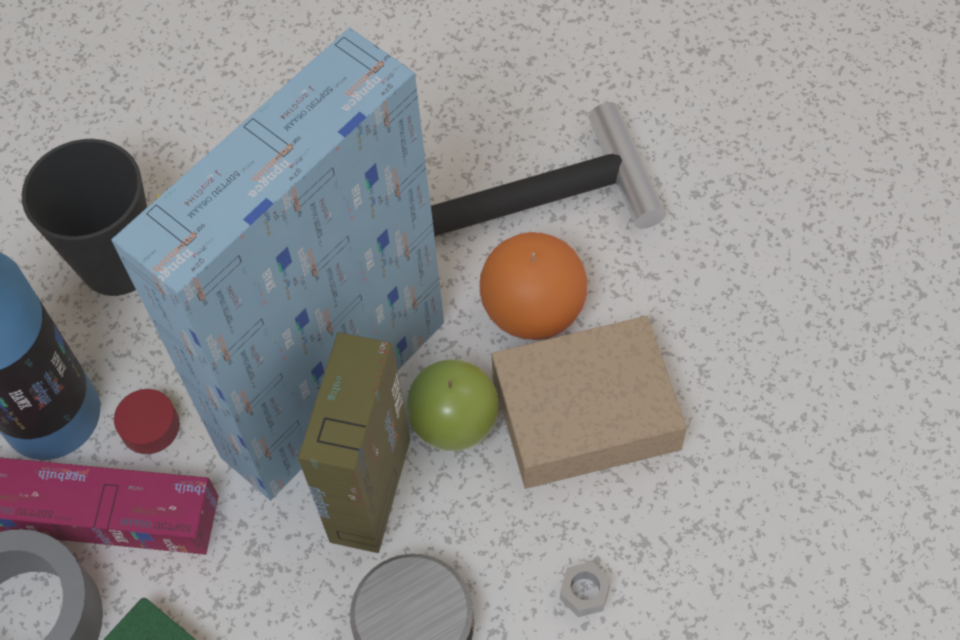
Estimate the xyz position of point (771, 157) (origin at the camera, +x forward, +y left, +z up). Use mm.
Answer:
(1203, -241, 134)

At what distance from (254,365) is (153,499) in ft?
0.586

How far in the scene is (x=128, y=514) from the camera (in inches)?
40.71

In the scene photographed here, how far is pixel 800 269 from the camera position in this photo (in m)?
1.153

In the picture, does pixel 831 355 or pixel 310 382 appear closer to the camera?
pixel 310 382

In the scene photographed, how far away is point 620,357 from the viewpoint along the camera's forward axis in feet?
3.526

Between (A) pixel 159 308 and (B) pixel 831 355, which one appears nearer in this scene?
(A) pixel 159 308

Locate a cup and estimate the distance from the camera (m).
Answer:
[86,205], 1.153 m

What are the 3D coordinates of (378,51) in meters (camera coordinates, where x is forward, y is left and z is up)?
(0.865, 0.060, 0.160)

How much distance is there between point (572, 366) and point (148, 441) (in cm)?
31.9

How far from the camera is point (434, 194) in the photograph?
119.7 centimetres

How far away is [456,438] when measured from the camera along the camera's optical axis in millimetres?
1049

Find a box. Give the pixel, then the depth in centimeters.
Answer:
[587, 401], 105.9 centimeters

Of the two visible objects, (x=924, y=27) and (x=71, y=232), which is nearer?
(x=71, y=232)

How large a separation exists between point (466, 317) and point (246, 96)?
11.37 inches

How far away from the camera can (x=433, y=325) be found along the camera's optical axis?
1125 millimetres

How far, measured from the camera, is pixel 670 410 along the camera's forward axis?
105.4cm

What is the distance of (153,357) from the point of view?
44.70 inches

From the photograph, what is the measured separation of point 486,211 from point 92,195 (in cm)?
31.1
